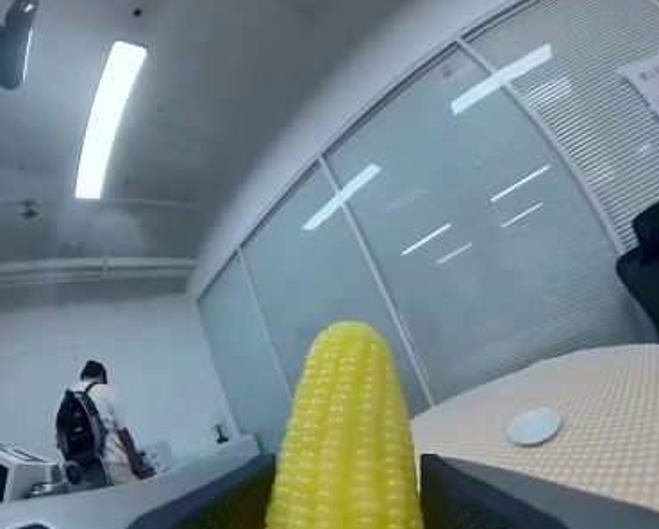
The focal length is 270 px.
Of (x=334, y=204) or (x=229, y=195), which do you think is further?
(x=229, y=195)

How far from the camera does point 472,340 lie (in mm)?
1147

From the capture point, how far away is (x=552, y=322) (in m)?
0.934

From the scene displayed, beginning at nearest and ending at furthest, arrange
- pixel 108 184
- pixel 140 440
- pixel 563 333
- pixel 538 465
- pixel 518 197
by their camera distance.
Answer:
pixel 538 465 → pixel 563 333 → pixel 518 197 → pixel 140 440 → pixel 108 184

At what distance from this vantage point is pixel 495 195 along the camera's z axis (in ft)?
3.739

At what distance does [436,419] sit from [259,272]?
1731 millimetres

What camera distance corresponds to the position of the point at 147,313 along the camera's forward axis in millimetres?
2675

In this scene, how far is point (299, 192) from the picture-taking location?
76.14 inches

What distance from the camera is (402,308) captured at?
4.567ft

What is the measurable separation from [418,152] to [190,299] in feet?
9.250

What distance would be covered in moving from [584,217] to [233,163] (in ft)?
8.473

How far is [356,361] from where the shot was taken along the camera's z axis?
95 mm

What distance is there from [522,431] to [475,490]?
62.9 cm

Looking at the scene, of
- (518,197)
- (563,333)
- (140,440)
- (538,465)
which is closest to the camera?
(538,465)

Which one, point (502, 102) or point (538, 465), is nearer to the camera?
point (538, 465)

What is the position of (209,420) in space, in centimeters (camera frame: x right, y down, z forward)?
(-130.9, 160.1, 243.7)

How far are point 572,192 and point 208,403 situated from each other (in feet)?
11.006

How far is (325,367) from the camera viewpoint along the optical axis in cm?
9.5

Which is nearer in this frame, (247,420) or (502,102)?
(502,102)

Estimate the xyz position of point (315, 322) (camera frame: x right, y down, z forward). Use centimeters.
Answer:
(-9.8, 38.4, 177.6)

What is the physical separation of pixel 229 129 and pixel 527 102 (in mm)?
2370

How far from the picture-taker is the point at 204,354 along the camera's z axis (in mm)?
2756

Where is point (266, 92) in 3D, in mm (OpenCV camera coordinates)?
(-530, -1482, 2206)
